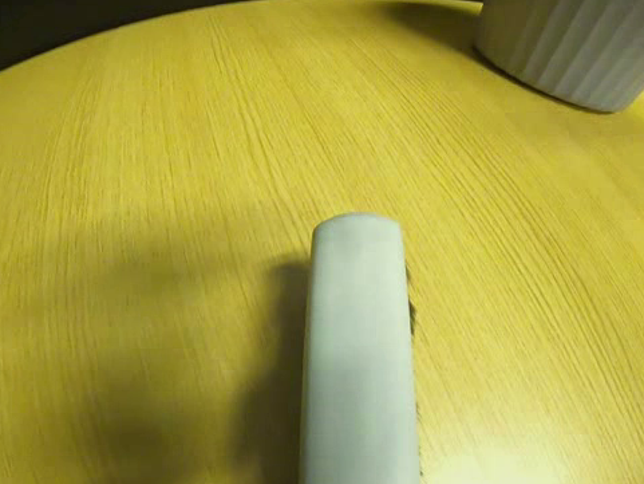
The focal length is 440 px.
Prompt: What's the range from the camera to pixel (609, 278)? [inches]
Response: 8.5

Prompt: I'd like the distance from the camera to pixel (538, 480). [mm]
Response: 144

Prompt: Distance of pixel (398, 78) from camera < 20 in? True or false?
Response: True

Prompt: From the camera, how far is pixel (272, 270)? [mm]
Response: 209

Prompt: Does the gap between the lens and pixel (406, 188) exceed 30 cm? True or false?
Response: False

